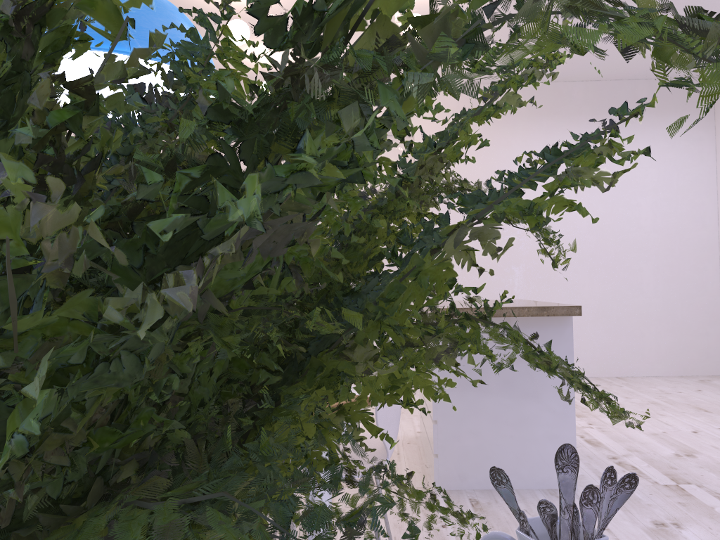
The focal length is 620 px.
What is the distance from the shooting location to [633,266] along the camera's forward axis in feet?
20.1

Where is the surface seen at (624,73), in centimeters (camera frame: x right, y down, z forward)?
(254, -189, 598)

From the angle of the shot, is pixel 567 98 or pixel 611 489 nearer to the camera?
pixel 611 489

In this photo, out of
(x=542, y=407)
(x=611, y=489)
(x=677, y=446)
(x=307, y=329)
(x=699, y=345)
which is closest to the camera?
(x=307, y=329)

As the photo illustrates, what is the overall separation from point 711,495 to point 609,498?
107 inches

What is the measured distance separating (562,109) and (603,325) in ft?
7.12

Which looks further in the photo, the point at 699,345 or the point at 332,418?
the point at 699,345

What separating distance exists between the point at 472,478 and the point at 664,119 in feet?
15.7

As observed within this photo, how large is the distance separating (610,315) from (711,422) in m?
2.10

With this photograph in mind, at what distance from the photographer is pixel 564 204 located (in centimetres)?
19

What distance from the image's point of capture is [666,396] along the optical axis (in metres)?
5.03

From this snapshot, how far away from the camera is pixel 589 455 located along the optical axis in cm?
339

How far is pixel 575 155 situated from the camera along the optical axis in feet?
0.71

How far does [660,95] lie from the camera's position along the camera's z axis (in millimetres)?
6153

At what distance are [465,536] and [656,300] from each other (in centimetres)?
458

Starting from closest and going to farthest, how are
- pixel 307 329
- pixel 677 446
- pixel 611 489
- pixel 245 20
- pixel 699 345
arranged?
pixel 307 329 → pixel 611 489 → pixel 677 446 → pixel 245 20 → pixel 699 345

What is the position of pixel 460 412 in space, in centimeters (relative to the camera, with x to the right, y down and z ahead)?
(46, 66, 288)

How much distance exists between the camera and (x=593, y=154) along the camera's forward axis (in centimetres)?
20

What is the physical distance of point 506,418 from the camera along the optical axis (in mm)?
2870

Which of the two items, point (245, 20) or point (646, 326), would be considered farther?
point (646, 326)

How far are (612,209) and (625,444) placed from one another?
315cm

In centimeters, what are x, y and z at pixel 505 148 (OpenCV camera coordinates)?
(145, -121, 619)

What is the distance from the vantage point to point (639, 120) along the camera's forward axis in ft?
0.71
